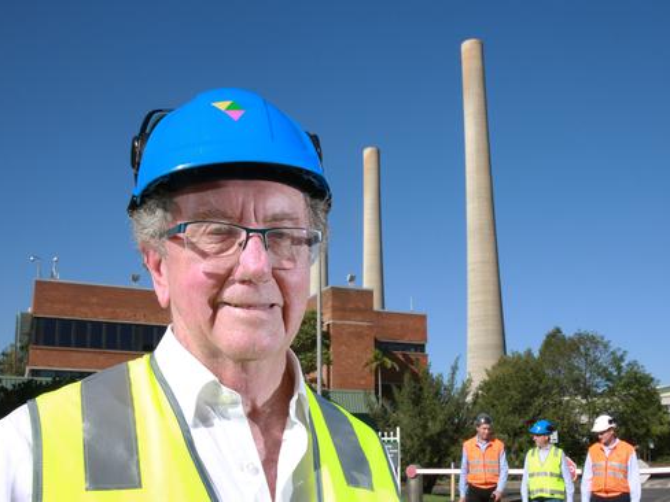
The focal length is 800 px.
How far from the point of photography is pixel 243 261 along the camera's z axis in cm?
182

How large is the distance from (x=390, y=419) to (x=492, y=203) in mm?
27811

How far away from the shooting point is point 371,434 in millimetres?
2263

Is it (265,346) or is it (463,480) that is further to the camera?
(463,480)

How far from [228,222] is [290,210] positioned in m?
0.17

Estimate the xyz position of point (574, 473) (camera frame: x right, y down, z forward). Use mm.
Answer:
(4065, 3788, 13422)

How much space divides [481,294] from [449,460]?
26126 millimetres

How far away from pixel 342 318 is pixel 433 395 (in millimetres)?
31987

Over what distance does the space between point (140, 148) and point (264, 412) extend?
72cm

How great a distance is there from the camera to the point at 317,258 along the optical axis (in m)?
2.37

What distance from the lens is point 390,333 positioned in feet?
206

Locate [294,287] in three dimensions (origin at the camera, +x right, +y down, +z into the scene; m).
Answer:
(-0.10, 0.09, 1.94)

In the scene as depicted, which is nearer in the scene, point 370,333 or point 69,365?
point 69,365

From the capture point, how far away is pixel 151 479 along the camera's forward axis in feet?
5.15

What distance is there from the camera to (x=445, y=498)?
24024 mm

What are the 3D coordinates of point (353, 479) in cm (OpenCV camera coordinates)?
(5, 57, 201)

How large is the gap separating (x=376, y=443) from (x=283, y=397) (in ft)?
1.12

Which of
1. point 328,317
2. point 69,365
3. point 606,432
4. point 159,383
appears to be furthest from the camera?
point 328,317

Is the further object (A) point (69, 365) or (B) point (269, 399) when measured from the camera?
(A) point (69, 365)

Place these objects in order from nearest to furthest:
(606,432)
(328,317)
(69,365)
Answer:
(606,432) < (69,365) < (328,317)

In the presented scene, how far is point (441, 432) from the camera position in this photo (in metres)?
27.2

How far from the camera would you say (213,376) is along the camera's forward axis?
5.86 feet

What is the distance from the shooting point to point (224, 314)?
5.88 ft
